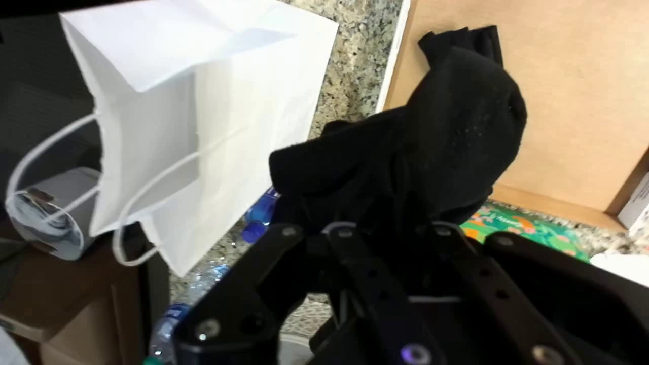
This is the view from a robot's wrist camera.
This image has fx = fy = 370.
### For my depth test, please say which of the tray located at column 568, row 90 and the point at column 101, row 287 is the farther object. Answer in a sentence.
Between the tray located at column 568, row 90 and the point at column 101, row 287, the object deeper in the scene is the point at column 101, row 287.

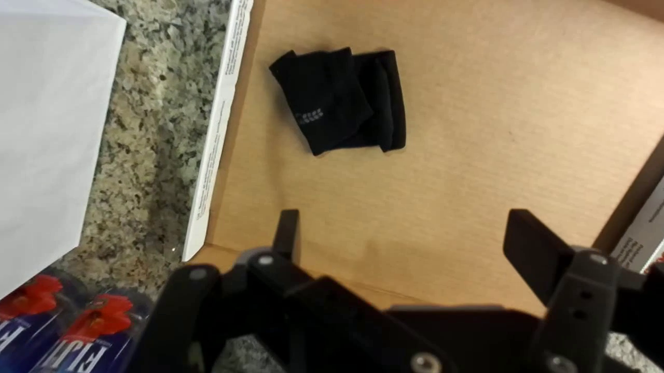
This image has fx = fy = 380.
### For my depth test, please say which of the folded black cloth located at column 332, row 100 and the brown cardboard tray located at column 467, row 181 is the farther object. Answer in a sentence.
Between the folded black cloth located at column 332, row 100 and the brown cardboard tray located at column 467, row 181, the object deeper in the scene is the brown cardboard tray.

